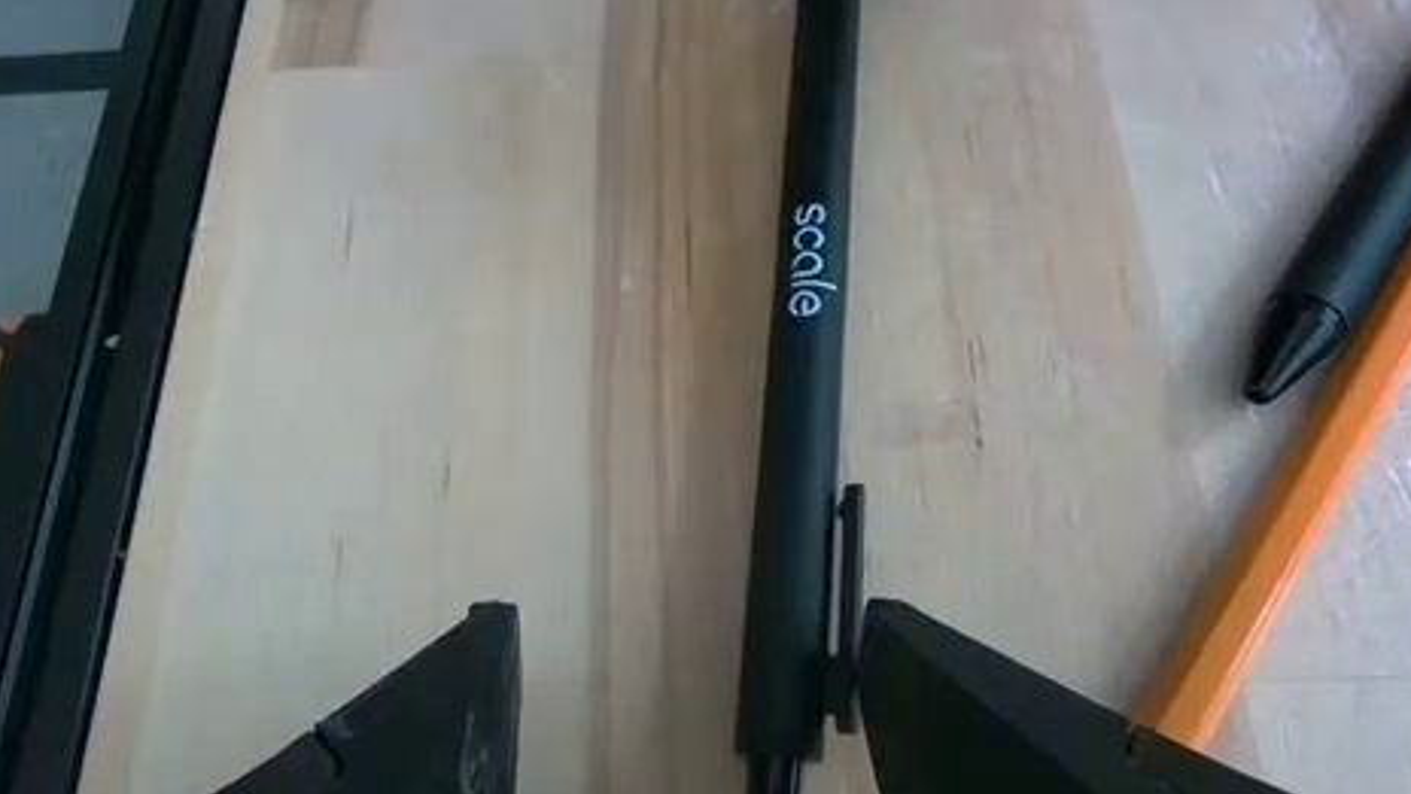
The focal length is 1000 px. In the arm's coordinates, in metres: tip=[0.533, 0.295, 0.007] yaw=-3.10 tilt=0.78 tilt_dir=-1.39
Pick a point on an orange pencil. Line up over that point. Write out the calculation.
Orange pencil: pixel (1239, 609)
Spot straight below the gripper: (718, 684)
Gap right in the image ≈ 0.061 m
Gap up in the image ≈ 0.007 m
Image right, in the arm's axes = (cos(yaw), sin(yaw)) = (cos(-3.10), sin(-3.10)) = (-0.999, -0.042)
Image up, in the arm's axes = (-sin(yaw), cos(yaw)) = (0.042, -0.999)
Move = gap right × image right + gap up × image up = 0.061 × (-0.999, -0.042) + 0.007 × (0.042, -0.999) = (-0.061, -0.010) m
Goal = tip + move = (0.533, 0.295) + (-0.061, -0.010) = (0.472, 0.285) m
Distance to move = √((-0.061)² + (-0.010)²) = 0.062 m
Lined up already (within 0.02 m)? 0.062 ≥ 0.02, so no
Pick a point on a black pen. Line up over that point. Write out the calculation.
Black pen: pixel (1333, 281)
Spot straight below the gripper: (718, 684)
Gap right in the image ≈ 0.081 m
Gap up in the image ≈ 0.049 m
Image right, in the arm's axes = (cos(yaw), sin(yaw)) = (cos(-3.10), sin(-3.10)) = (-0.999, -0.042)
Image up, in the arm's axes = (-sin(yaw), cos(yaw)) = (0.042, -0.999)
Move = gap right × image right + gap up × image up = 0.081 × (-0.999, -0.042) + 0.049 × (0.042, -0.999) = (-0.079, -0.052) m
Goal = tip + move = (0.533, 0.295) + (-0.079, -0.052) = (0.454, 0.243) m
Distance to move = √((-0.079)² + (-0.052)²) = 0.095 m
Lined up already (within 0.02 m)? 0.095 ≥ 0.02, so no
